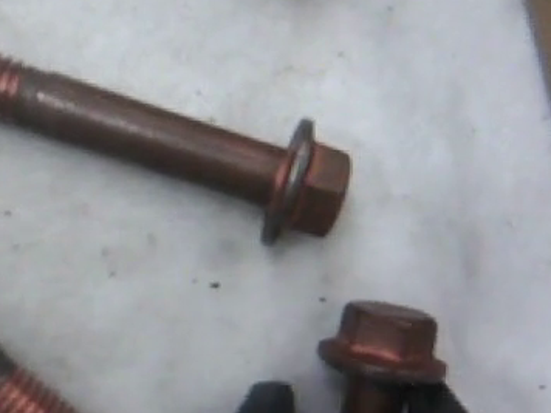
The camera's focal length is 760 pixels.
1. Checking: how far is the spot at (205, 56) from my camera right now?
about 4.9 inches
2. What distance is there between the spot at (536, 351) and the spot at (205, 56)?
about 3.1 inches
3. I want to know how far the spot at (140, 90) is from the camera.
about 4.8 inches
